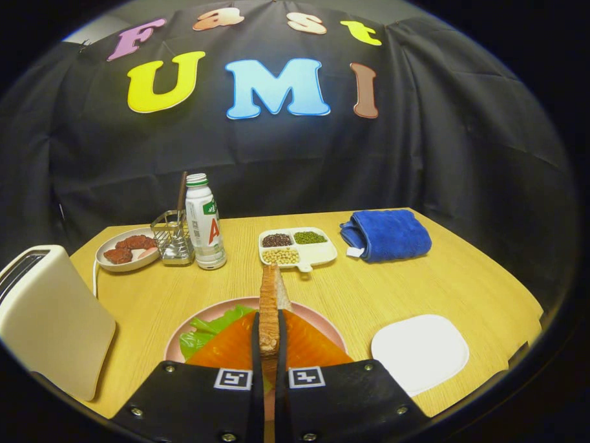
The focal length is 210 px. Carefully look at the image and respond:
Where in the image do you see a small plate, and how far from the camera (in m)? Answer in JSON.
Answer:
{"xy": [120, 267], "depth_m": 0.323}

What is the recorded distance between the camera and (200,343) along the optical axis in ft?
0.612

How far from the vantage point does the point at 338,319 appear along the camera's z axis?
28.1cm

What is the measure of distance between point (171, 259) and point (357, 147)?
0.760m

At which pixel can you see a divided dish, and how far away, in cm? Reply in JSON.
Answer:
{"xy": [298, 248], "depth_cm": 44.9}

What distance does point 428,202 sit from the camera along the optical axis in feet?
2.588

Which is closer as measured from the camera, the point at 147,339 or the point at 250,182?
the point at 147,339

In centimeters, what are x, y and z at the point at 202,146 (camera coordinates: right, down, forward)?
(-30.7, -29.9, 63.3)

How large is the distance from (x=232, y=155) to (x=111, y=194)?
1.696 ft

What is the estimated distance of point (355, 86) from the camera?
0.658m

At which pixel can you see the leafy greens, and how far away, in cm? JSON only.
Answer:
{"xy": [210, 331], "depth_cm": 20.7}

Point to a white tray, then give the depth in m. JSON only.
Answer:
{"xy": [420, 352], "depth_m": 0.191}

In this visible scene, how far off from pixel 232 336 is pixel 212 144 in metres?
0.704

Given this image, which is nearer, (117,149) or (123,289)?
(123,289)

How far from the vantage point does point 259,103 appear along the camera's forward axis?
626 millimetres

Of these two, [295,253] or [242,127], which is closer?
[295,253]

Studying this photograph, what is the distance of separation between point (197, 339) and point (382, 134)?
0.941 m

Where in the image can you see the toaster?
(48, 318)

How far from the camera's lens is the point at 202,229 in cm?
35.3

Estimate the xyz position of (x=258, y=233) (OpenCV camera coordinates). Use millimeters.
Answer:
(-98, 35, 558)

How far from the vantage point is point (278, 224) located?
0.616 metres

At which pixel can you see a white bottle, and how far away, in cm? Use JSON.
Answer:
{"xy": [205, 224], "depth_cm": 35.2}

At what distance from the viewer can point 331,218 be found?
65.6 centimetres
